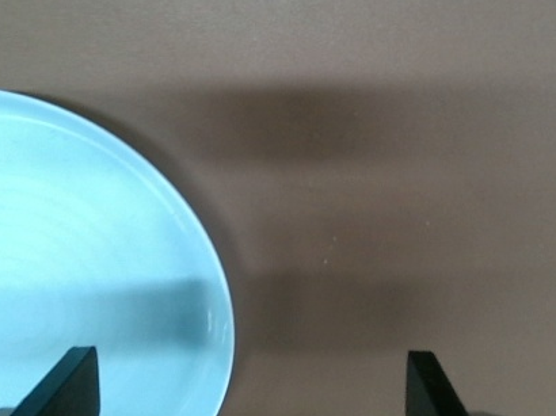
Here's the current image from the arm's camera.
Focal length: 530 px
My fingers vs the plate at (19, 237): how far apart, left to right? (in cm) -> From here, 9.7 centimeters to the left.
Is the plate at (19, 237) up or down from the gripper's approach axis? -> The gripper should go up.
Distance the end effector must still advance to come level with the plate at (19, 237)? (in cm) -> Roughly 4.7 centimeters ahead of the tips.
